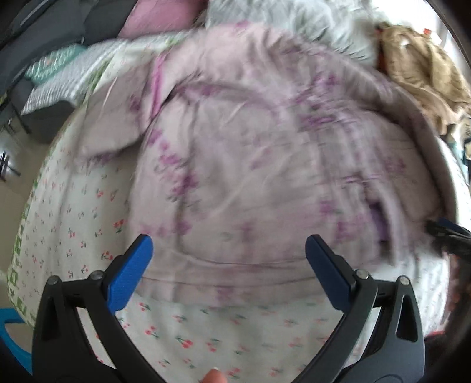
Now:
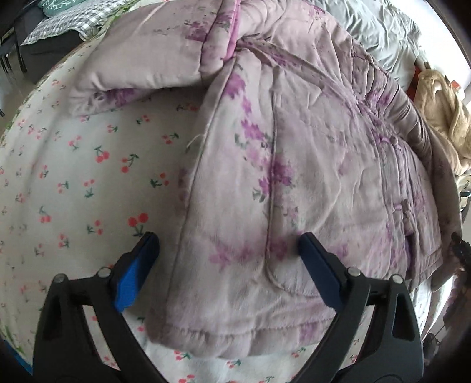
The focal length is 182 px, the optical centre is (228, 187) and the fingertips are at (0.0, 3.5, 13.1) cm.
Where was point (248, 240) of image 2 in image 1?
[163, 223]
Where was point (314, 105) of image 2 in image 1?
[231, 120]
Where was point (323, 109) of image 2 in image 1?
[240, 120]
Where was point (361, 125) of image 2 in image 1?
[289, 118]
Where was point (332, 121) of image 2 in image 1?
[250, 127]
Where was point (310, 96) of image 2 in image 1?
[227, 114]
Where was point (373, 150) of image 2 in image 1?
[301, 136]
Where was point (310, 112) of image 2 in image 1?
[224, 128]
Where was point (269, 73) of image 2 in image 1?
[189, 110]
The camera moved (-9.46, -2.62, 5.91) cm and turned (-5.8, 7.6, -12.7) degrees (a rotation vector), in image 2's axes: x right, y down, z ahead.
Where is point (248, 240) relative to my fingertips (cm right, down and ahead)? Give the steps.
Same point in image 1: (163, 223)
Lens distortion: small
With the camera's turn undone = (163, 223) rotated by (5.8, -7.6, 12.7) degrees = (131, 187)
Parallax in x = 131 - 248 = -117 px
Pixels from centre = 131 - 228 = -97 px
Depth = (focal length × move right - pixels from centre × move ahead) / parallax = (182 × (-9.46) - (-97) × 5.91) / (-117) = (-1721.72 - (-573.27)) / (-117) = -1148.45 / (-117) = 9.8 cm
Right of the camera = (x - centre x) × depth / focal length = (248 - 228) × 9.8 / 182 = 1.1 cm
Down from the camera = (y - centre y) × depth / focal length = (240 - 187) × 9.8 / 182 = 2.9 cm
Offset = (right, down, depth) - fingertips = (1.1, 2.9, 9.8) - (0.0, 3.5, 13.1) = (1.1, -0.6, -3.3) cm
Is that point where the fingertips would close? maybe
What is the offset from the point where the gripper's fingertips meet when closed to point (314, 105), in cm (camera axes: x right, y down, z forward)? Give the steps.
Same point in image 1: (231, 120)
Lens distortion: too large to triangulate
Depth ≈ 14.6 cm
Right of the camera ≈ 8.1 cm
Down from the camera ≈ -7.8 cm
Offset = (right, down, depth) - fingertips = (8.1, -7.8, 14.6) - (0.0, 3.5, 13.1) = (8.1, -11.3, 1.5) cm
Is that point where the fingertips would close? no
